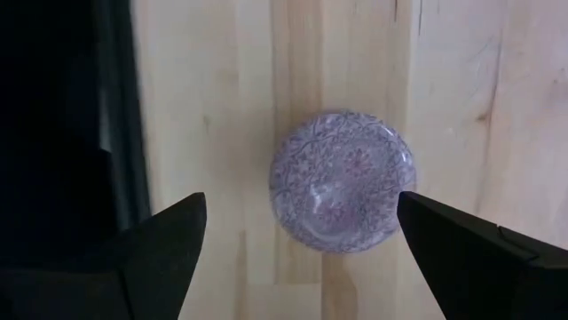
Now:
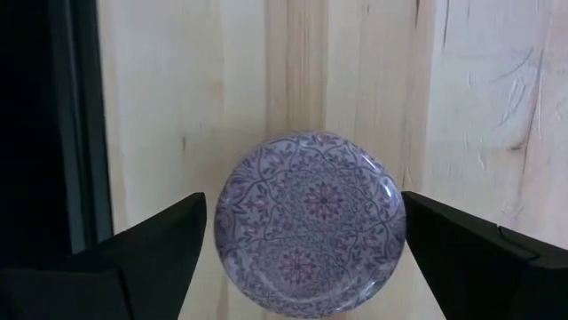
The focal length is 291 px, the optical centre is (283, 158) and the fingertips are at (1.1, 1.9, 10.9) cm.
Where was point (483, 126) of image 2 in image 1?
[454, 101]
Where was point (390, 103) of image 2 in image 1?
[376, 84]
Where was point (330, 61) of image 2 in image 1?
[325, 52]
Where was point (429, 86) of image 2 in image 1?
[408, 69]
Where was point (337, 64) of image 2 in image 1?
[331, 55]
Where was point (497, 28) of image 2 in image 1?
[463, 21]
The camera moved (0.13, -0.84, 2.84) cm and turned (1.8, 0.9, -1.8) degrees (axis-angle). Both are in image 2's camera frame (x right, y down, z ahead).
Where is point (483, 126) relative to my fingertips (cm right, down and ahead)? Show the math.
In image 1: (454, 101)
Lens distortion: small
Without the rotation = (454, 101) rotated by (-1.8, -0.9, 1.8) degrees = (449, 116)
Disparity in x = 449 − 483 = -34 px
Pixels from centre = 449 − 283 = 166 px
Depth = (focal length × move right − pixels from centre × move ahead) / disparity = (291 × 0.13 − 166 × 2.84) / (-34) = (37.83 − 471.44) / (-34) = -433.61 / (-34) = 12.8 cm
Right of the camera ≈ 9.0 cm
Down from the camera ≈ -1.4 cm
Offset = (right, down, depth) − fingertips = (9.0, -1.4, 12.8) − (1.1, 1.9, 10.9) = (7.9, -3.3, 1.9) cm
Would the fingertips close on that exact spot? no
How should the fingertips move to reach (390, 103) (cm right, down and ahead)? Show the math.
In image 1: (376, 84)
Lens distortion: small
Without the rotation = (376, 84) rotated by (-1.8, -0.9, 1.8) degrees = (372, 97)
Disparity in x = 372 − 390 = -18 px
Pixels from centre = 372 − 283 = 89 px
Depth = (focal length × move right − pixels from centre × move ahead) / disparity = (291 × 0.13 − 89 × 2.84) / (-18) = (37.83 − 252.76) / (-18) = -214.93 / (-18) = 11.9 cm
Right of the camera = (x − centre x) × depth / focal length = (390 − 283) × 11.9 / 291 = 4.4 cm
Down from the camera = (y − centre y) × depth / focal length = (103 − 158) × 11.9 / 291 = -2.2 cm
Offset = (right, down, depth) − fingertips = (4.4, -2.2, 11.9) − (1.1, 1.9, 10.9) = (3.3, -4.1, 1.0) cm
Would the fingertips close on that exact spot? no
